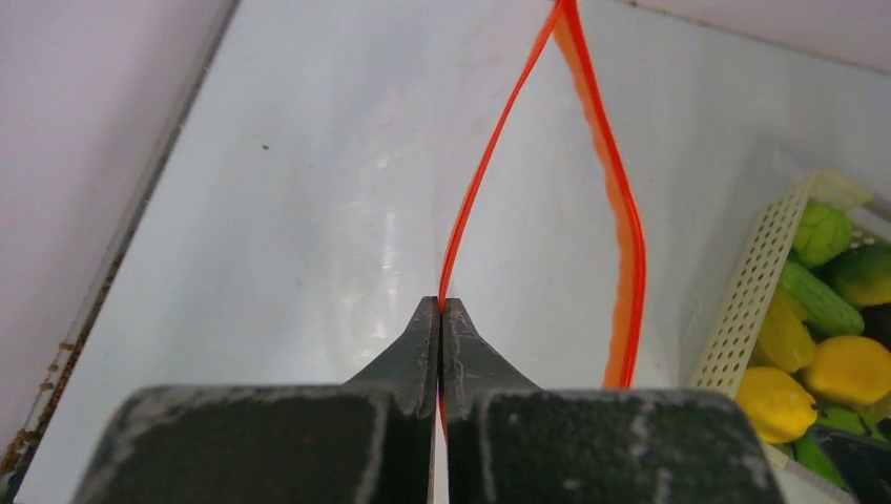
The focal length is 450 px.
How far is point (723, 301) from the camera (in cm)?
48.8
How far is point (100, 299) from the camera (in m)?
0.437
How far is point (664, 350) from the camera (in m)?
0.474
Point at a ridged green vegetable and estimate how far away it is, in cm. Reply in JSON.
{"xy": [833, 317], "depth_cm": 45.9}
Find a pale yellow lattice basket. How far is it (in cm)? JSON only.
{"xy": [827, 188], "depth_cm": 46.1}
